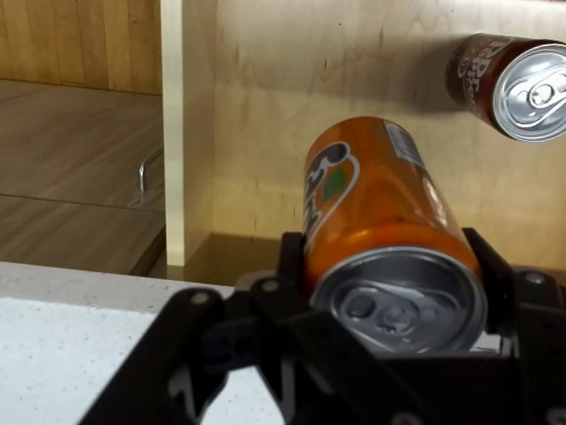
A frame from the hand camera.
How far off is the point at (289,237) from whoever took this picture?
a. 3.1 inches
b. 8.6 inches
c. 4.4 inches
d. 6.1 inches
d. 6.1 inches

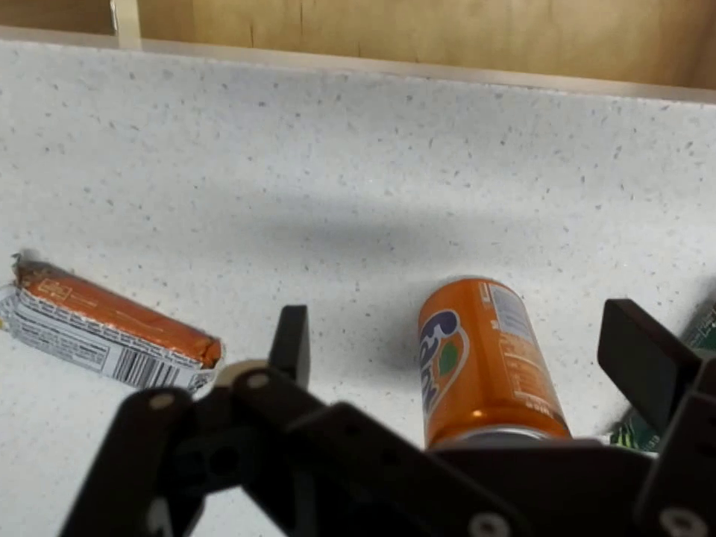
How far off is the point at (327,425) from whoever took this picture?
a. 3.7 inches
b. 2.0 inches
a. 3.7 inches

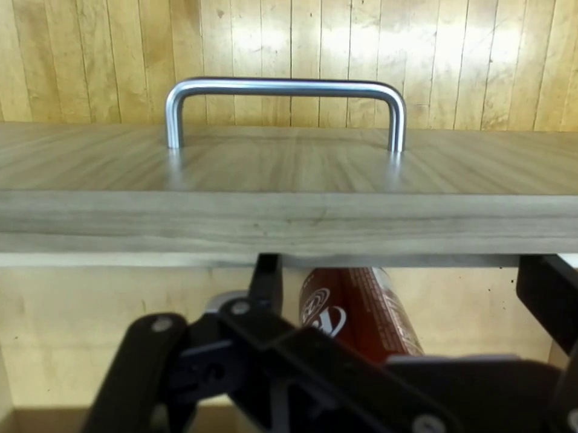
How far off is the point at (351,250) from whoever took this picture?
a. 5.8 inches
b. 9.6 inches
a. 5.8 inches

